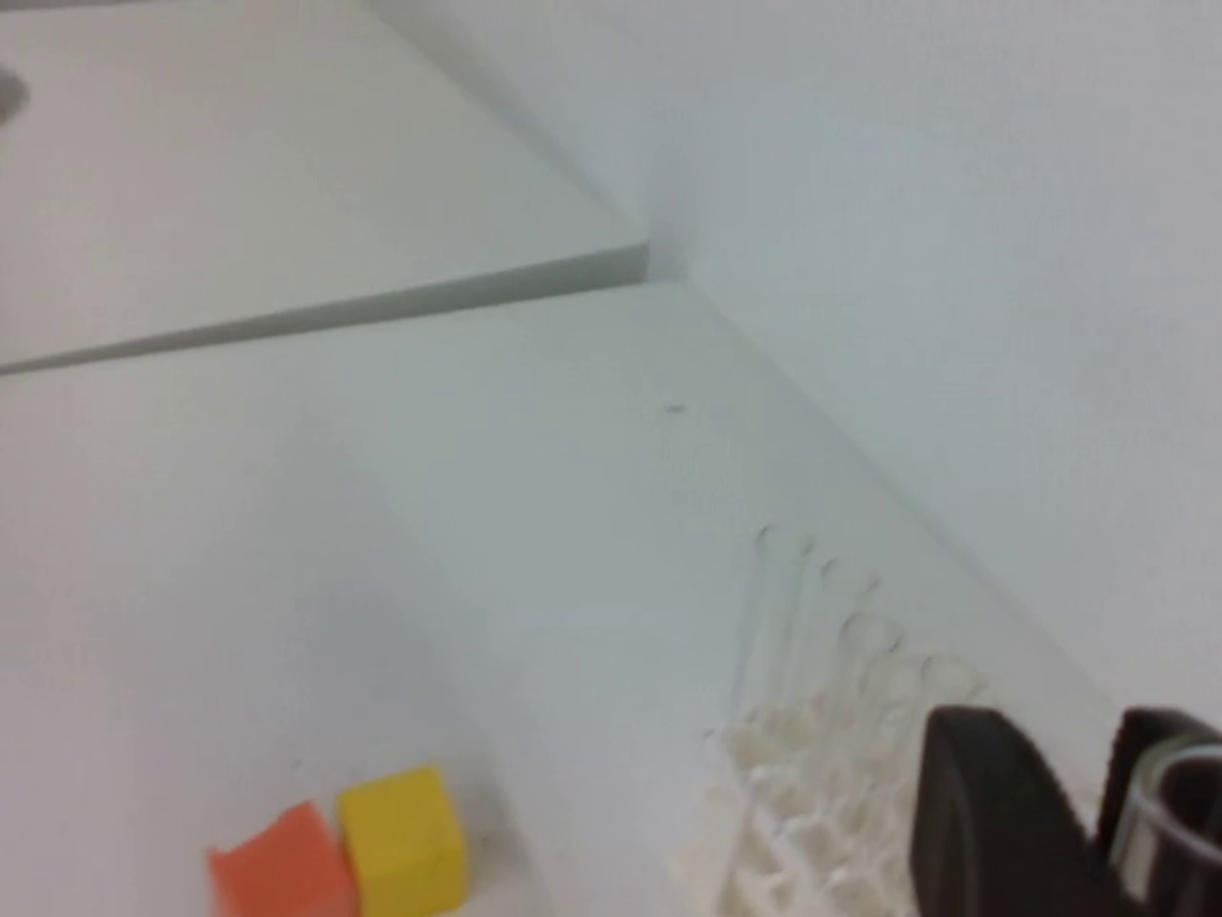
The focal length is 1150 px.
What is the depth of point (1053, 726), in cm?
50.2
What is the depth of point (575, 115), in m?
0.89
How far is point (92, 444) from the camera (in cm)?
57.6
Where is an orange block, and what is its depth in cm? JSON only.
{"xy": [291, 870], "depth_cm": 36.6}
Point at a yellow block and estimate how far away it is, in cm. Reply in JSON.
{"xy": [401, 822], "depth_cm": 38.6}
